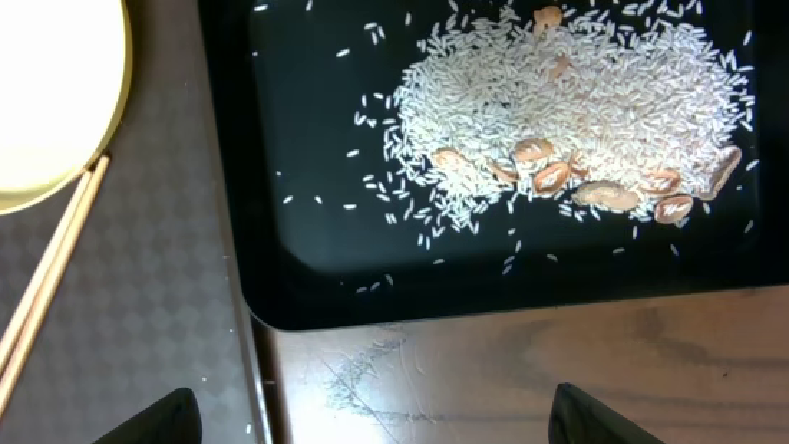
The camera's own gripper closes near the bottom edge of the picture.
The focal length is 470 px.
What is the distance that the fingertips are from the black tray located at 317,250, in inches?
6.7 in
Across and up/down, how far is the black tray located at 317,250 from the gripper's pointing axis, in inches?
1.1 in to the left; 1.3 in down
